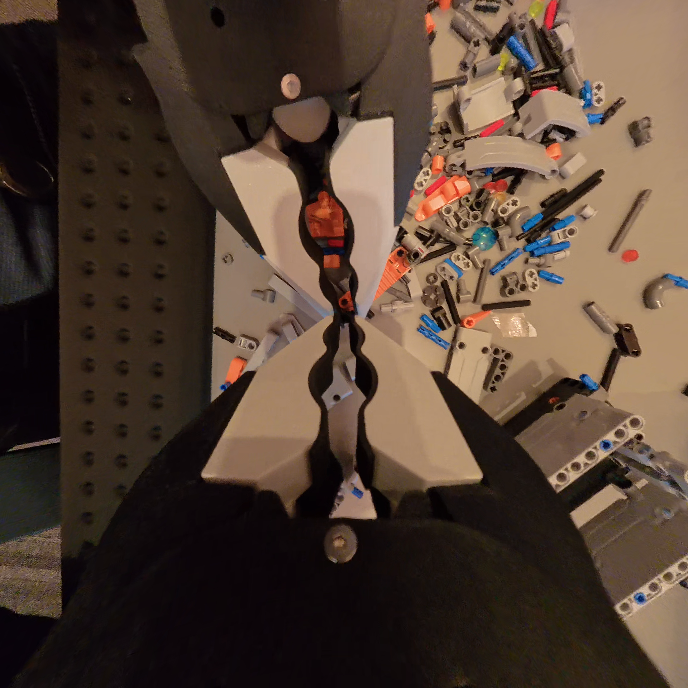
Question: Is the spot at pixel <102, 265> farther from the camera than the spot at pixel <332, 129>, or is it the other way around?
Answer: spot at pixel <102, 265>

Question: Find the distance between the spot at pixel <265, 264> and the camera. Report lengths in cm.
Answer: 20.5

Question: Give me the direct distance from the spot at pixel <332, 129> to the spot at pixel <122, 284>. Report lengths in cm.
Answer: 16.3

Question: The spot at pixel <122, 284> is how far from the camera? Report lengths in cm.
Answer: 19.0

